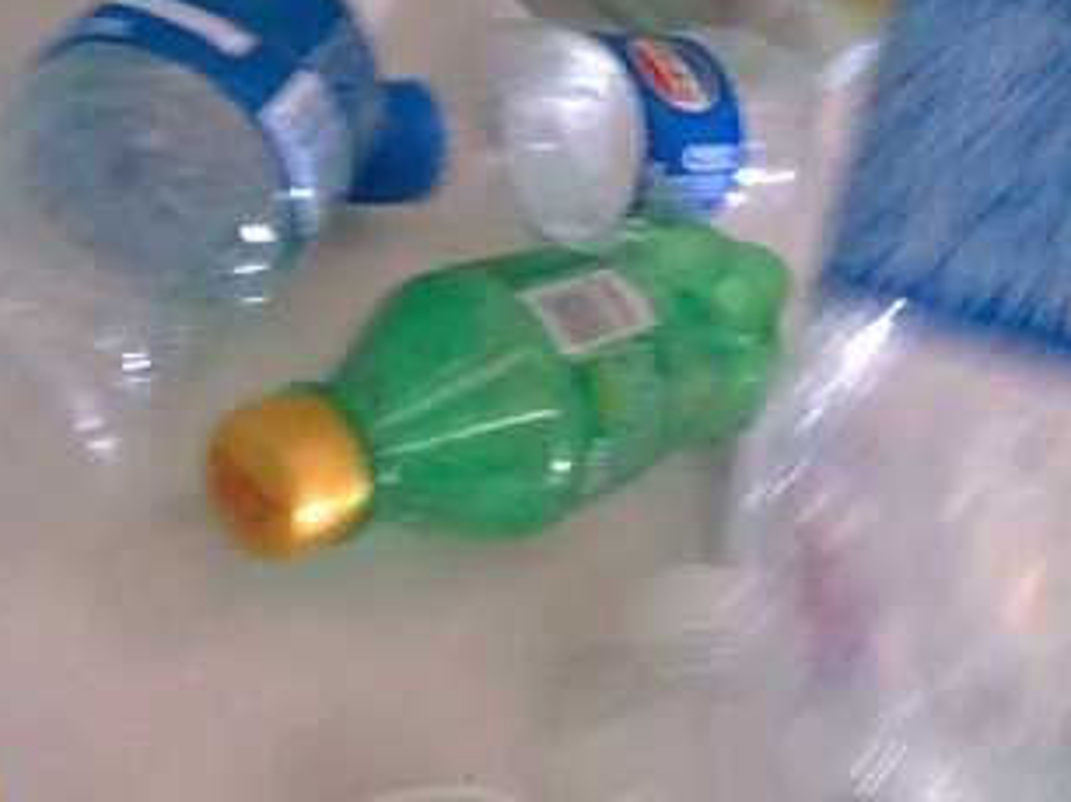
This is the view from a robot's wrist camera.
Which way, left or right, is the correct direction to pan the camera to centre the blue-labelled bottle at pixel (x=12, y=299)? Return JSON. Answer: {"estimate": "left"}
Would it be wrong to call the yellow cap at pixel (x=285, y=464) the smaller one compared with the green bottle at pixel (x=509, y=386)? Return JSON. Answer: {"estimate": "no"}
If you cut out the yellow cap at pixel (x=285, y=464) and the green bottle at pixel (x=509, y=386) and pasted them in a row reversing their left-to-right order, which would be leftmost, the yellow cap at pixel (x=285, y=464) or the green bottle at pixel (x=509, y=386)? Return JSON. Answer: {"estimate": "the green bottle"}
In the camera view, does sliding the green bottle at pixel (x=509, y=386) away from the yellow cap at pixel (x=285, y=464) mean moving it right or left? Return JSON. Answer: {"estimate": "right"}
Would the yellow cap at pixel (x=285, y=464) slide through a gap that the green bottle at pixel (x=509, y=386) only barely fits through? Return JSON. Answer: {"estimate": "yes"}
